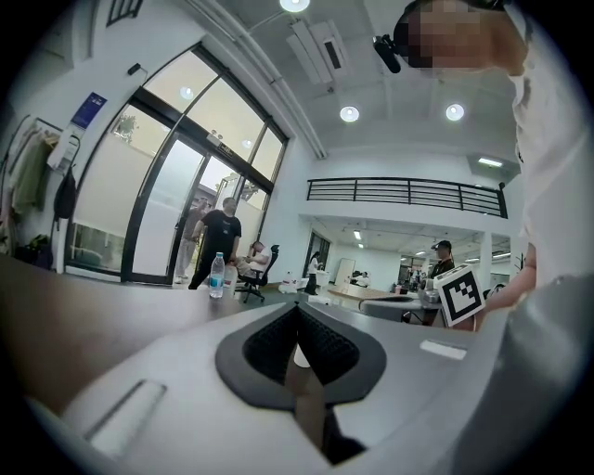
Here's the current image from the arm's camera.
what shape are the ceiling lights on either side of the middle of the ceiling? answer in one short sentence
they're round.
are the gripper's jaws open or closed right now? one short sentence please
the gripper looks partly open, with a gap between its jaws that narrows toward the tips.
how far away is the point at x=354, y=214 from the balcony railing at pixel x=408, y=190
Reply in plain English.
I'd say 5.4 feet.
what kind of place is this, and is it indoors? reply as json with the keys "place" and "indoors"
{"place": "open office or workspace", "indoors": true}
